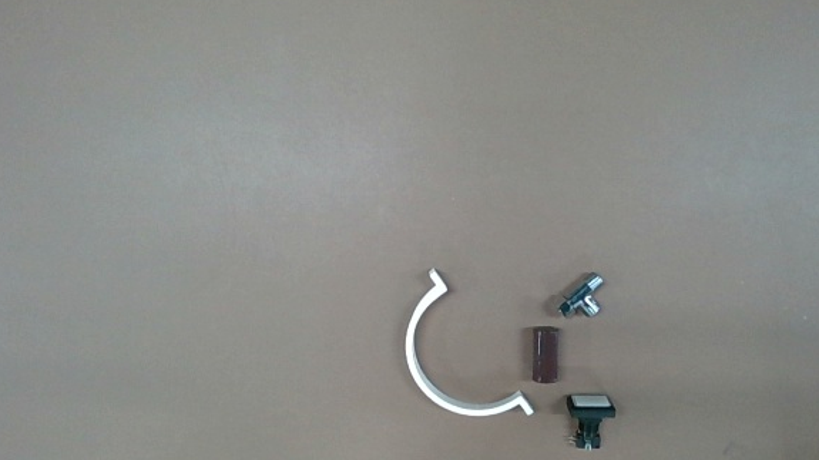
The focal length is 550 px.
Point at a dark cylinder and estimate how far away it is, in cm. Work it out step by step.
Position in the image: (544, 358)
Opposite edges: (546, 326), (546, 382)
Size in the image = 382 - 326 = 56 px
Actual size ≈ 6.3 cm
Depth = focal length × actual size / size in the image = 550 × 6.3 / 56 = 61.9 cm
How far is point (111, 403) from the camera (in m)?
0.664
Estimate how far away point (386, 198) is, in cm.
62.2
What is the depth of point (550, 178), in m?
0.615
